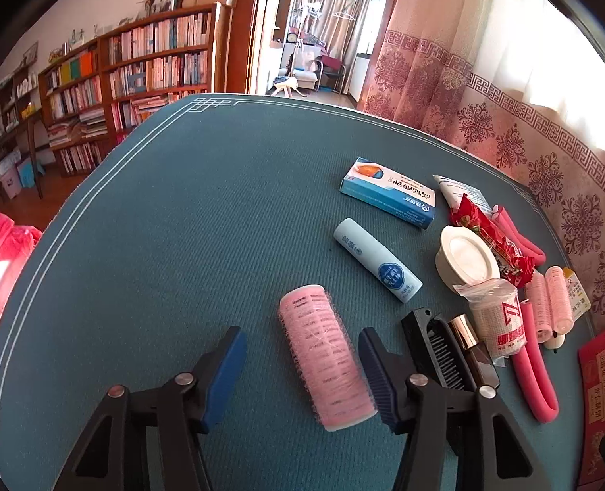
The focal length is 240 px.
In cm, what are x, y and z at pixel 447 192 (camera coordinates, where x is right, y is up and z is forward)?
(15.9, 6.2, 23.1)

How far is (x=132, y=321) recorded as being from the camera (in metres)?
0.113

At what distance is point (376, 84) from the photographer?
0.606m

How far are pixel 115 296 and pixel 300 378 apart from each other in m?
0.125

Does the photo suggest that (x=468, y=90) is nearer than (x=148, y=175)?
No

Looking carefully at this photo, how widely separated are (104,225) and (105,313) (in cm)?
8.3

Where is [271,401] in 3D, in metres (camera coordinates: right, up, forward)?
(-0.015, -0.076, 0.101)

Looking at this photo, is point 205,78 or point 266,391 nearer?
point 266,391

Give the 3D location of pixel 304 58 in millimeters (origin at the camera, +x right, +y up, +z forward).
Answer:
(35, 3169, 3220)

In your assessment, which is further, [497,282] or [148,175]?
[148,175]

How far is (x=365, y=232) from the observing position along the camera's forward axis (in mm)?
161

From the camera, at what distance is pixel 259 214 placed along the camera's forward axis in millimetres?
182

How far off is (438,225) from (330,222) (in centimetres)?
11.3

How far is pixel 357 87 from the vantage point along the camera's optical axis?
3.336m

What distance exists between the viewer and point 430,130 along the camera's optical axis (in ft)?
1.850

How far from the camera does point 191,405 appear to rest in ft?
0.196

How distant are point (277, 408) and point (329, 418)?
0.028m

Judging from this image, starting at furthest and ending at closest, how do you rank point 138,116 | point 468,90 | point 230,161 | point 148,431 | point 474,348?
point 138,116 → point 468,90 → point 230,161 → point 474,348 → point 148,431

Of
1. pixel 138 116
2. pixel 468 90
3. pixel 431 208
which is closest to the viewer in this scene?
pixel 431 208

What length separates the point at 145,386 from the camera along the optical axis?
0.092 metres

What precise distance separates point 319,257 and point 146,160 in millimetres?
214

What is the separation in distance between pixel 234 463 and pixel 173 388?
0.056m

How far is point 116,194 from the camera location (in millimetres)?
178
